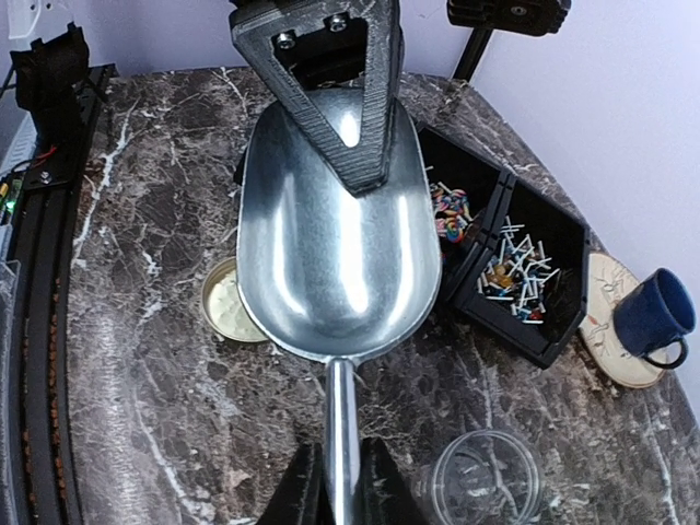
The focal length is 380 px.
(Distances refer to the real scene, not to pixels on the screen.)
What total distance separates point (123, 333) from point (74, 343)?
46mm

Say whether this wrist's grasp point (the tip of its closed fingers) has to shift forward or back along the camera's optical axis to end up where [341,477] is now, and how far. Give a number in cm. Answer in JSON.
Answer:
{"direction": "back", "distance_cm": 2.1}

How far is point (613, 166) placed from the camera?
1.590 ft

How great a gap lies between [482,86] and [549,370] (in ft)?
2.103

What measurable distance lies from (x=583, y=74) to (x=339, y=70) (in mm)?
597

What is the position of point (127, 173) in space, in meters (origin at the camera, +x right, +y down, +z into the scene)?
(-0.241, -0.102, 0.371)

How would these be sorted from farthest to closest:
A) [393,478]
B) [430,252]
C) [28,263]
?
[28,263] → [430,252] → [393,478]

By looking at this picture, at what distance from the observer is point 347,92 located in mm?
139

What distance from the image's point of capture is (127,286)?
297mm

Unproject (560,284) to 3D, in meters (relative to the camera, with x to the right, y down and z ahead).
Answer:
(0.242, 0.024, 0.363)

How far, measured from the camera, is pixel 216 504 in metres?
0.217

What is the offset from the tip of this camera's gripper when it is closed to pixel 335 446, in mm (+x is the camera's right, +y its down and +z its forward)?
(-1, -10, -15)

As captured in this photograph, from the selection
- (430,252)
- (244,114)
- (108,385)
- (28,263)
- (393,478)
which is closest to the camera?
(393,478)

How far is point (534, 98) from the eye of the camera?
23.97 inches

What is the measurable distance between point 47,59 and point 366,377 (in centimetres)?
43.9

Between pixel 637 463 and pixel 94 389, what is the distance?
55.2 centimetres

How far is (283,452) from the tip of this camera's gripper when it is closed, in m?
0.186

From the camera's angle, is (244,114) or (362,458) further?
(244,114)

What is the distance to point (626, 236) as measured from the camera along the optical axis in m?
0.481

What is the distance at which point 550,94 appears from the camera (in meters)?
0.571

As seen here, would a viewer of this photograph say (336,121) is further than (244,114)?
No

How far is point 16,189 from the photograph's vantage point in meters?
0.315

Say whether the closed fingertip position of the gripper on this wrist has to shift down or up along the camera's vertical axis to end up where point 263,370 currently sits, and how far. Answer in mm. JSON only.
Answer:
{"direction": "down", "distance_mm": 33}

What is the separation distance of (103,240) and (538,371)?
45.8cm

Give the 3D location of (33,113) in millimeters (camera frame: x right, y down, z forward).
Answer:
(-348, -170, 302)

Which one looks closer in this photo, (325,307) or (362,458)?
(362,458)

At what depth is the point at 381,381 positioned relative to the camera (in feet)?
0.993
